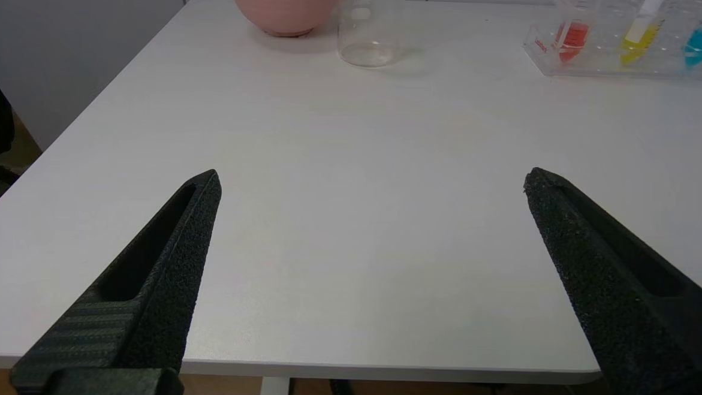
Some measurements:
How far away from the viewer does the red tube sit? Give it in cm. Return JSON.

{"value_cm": 46.8}

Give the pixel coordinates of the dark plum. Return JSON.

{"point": null}

